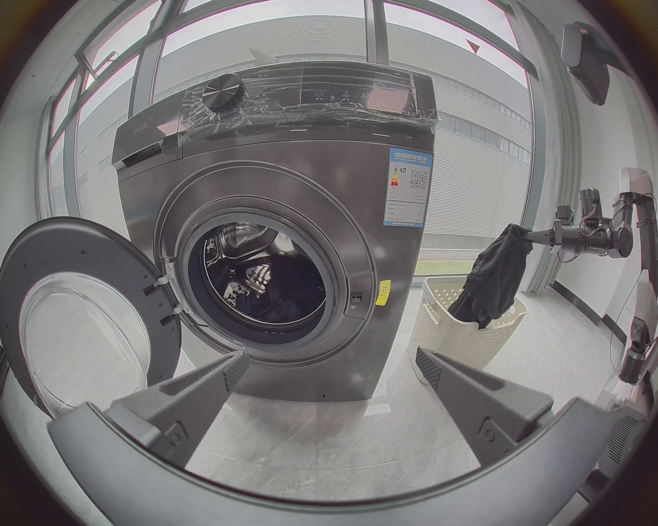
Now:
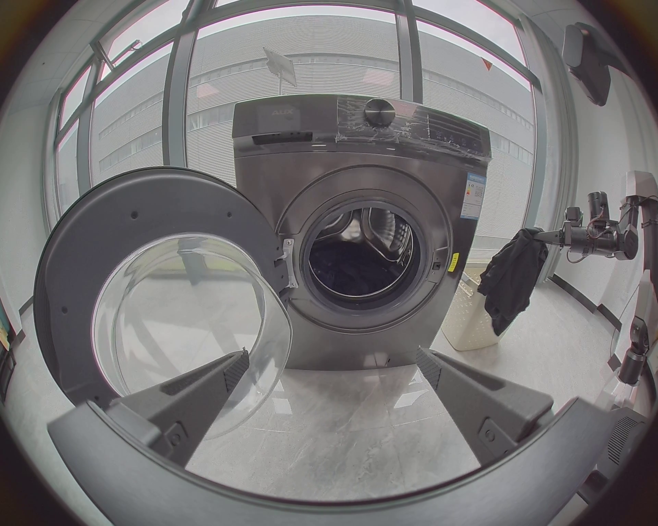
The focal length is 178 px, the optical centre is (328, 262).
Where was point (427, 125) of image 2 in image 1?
[300, 85]
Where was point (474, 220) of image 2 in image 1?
[413, 227]
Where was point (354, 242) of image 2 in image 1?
[290, 256]
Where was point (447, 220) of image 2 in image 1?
[359, 230]
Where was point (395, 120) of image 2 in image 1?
[247, 94]
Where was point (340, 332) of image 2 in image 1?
[251, 363]
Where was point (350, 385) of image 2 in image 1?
[281, 416]
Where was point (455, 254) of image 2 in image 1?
[385, 281]
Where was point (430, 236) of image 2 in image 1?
[336, 255]
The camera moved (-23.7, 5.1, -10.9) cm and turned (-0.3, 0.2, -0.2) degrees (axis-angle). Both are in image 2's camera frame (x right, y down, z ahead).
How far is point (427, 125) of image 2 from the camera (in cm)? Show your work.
Same point in image 1: (300, 85)
Lens distortion: too large to triangulate
Estimated depth ~ 27.5 cm
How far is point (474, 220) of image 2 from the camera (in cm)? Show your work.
Same point in image 1: (413, 227)
Lens distortion: too large to triangulate
Estimated depth ~ 36.4 cm
